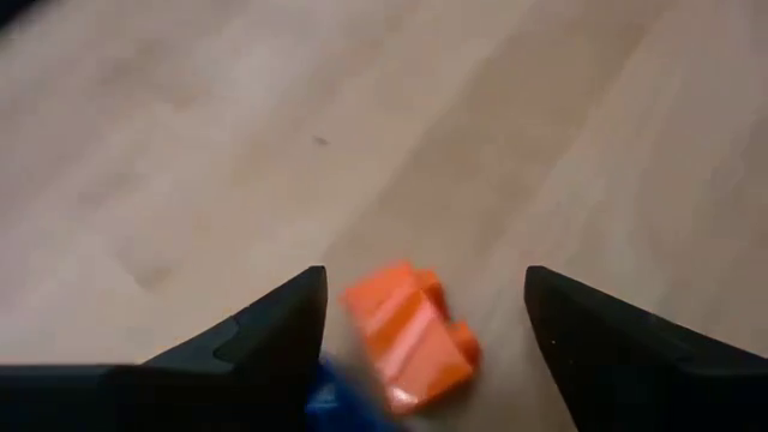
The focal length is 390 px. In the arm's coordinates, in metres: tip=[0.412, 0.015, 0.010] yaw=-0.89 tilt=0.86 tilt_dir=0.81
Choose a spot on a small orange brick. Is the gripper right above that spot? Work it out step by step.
Small orange brick: at (408, 336)
Going straight down, the gripper lands at: (423, 287)
Offset right in the picture ≈ -0.004 m
Offset up in the picture ≈ -0.014 m
Picture right, in the arm's axes = (cos(yaw), sin(yaw)) = (cos(-0.89), sin(-0.89)) = (0.629, -0.777)
Picture up, in the arm's axes = (-sin(yaw), cos(yaw)) = (0.777, 0.629)
Move = offset right * picture right + offset up * picture up = -0.004 * (0.629, -0.777) + (-0.014) * (0.777, 0.629) = (-0.013, -0.006) m
Goal = tip + move = (0.412, 0.015) + (-0.013, -0.006) = (0.399, 0.009) m
Length of the move = sqrt((-0.013)^2 + (-0.006)^2) = 0.014 m
Lined up (within 0.02 m)? 0.014 < 0.02, so yes
